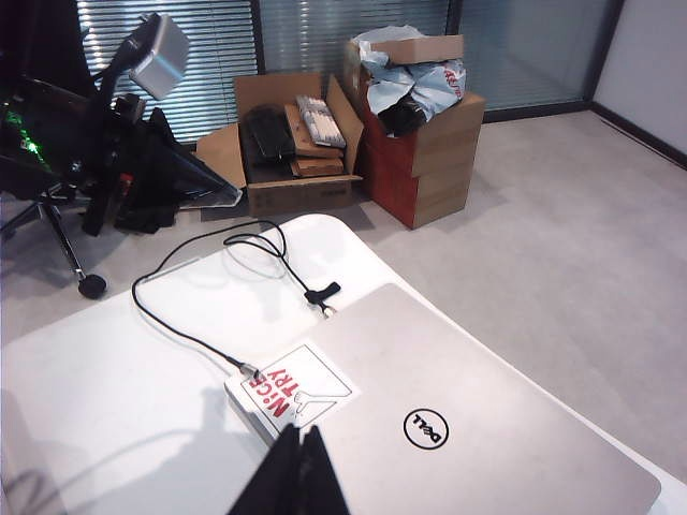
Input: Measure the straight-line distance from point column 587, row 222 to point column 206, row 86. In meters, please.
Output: 1.715 m
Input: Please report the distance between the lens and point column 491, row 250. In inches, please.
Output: 70.9 in
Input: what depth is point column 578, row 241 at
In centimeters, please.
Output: 185.1 cm
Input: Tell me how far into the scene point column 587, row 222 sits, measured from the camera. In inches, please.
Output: 76.8 in
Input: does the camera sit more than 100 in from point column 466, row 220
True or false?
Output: false
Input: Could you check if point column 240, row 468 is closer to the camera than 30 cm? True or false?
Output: false
